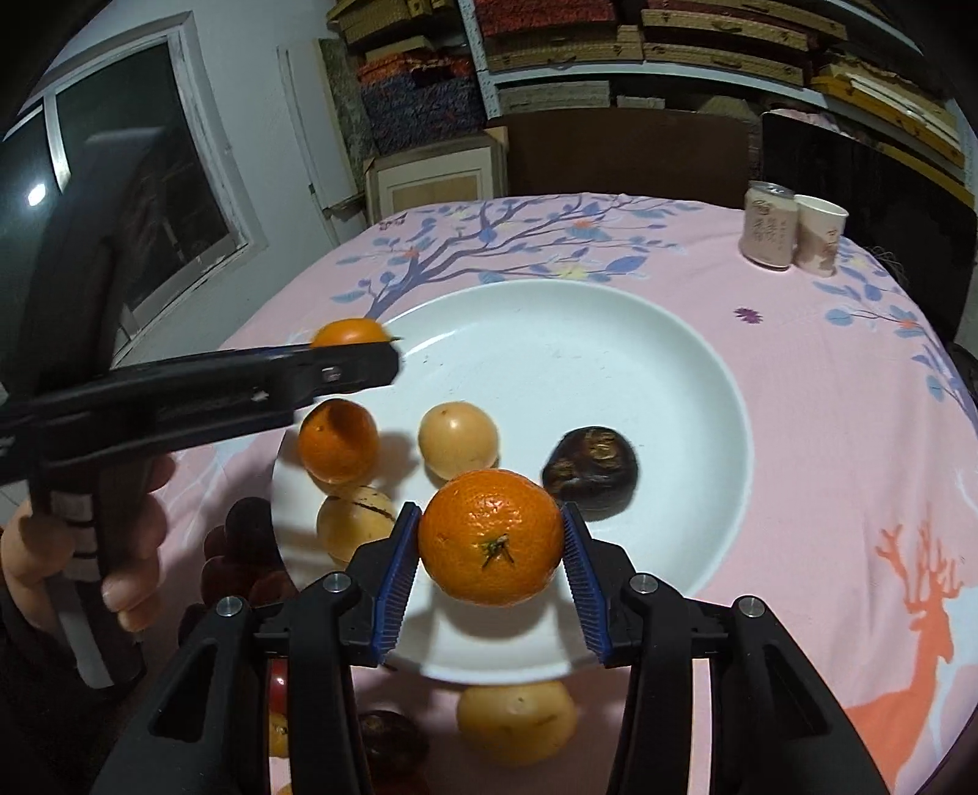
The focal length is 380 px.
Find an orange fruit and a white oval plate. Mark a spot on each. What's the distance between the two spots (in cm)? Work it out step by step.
Orange fruit: at (490, 531), depth ≈ 9.8 cm
White oval plate: at (551, 357), depth ≈ 24.9 cm
Difference in the image plane ≈ 8.1 cm
Depth difference = 24.9 - 9.8 = 15.1 cm
Straight-line distance = sqrt(difference in the image plane^2 + depth difference^2) = sqrt(8.1^2 + 15.1^2) = 17.1 cm
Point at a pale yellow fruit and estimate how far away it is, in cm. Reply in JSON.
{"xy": [521, 724], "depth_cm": 9.2}
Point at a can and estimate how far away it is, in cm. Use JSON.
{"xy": [765, 241], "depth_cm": 29.1}
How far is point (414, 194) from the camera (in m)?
1.273
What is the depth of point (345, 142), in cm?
120.9
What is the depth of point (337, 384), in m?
0.133
